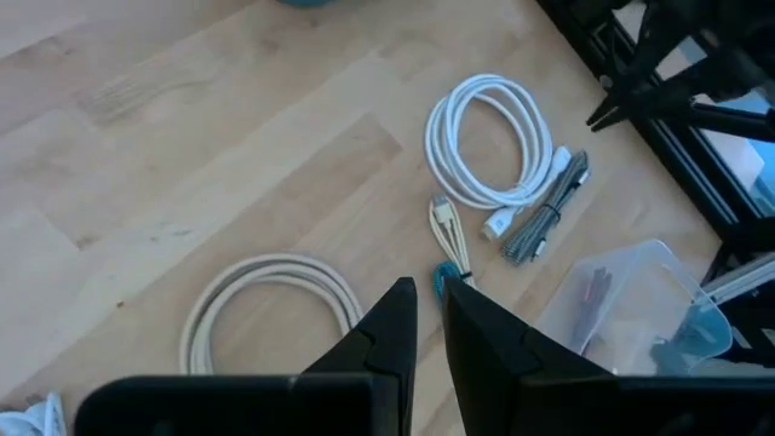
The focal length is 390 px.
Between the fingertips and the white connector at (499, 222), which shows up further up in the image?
The white connector at (499, 222).
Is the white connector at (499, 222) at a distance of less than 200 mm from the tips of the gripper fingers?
No.
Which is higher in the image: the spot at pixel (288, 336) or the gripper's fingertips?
The gripper's fingertips.
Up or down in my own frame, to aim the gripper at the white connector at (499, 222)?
Down.
